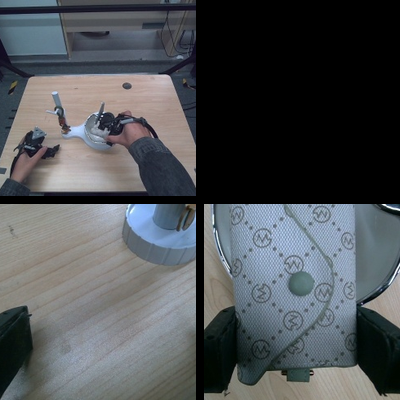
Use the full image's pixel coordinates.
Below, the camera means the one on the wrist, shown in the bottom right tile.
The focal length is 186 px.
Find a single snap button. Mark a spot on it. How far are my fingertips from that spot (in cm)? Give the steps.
Where the fingertips would meet: pixel (295, 316), depth ≈ 11.2 cm
Single snap button: pixel (293, 289), depth ≈ 8.2 cm
Forward = object depth − fingertip depth = 8.2 − 11.2 = -3.0 cm
Right of the fingertips ≈ -0.3 cm
Down from the fingertips ≈ -1.4 cm
Distance = √(forward² + right² + down²) = √((-3.0)² + (-0.3)² + (-1.4)²) = 3.3 cm
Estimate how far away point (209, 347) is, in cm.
6.6
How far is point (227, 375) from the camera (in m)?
0.075
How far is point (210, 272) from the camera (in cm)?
19.2
